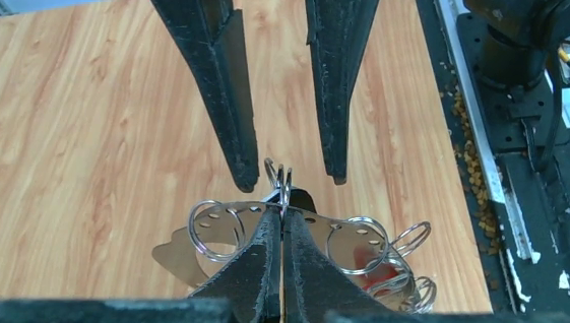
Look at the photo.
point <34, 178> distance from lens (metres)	0.510
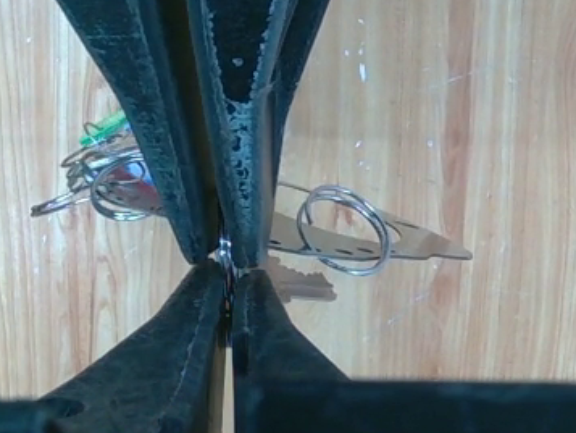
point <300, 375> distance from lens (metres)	0.086
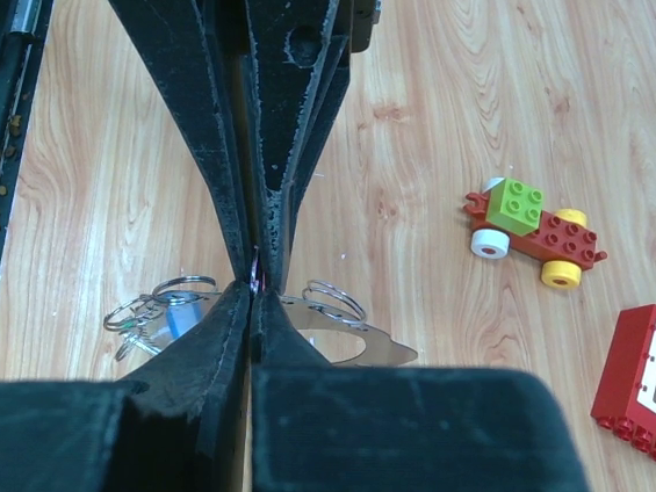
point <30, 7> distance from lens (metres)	0.357
